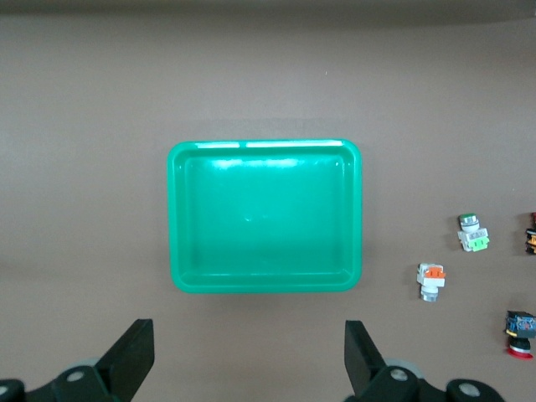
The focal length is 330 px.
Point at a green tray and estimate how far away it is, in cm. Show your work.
Position in the image: (265, 213)
Endpoints: (169, 218), (361, 214)
Size in pixels = sqrt((361 - 169)**2 + (218 - 214)**2) = 192 px
Physical size ~ 32.9 cm
Depth = focal length * physical size / size in pixels = 330 * 32.9 / 192 = 56.5 cm
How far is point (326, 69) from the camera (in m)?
0.567
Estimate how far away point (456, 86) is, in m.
0.567
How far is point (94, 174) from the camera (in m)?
0.583
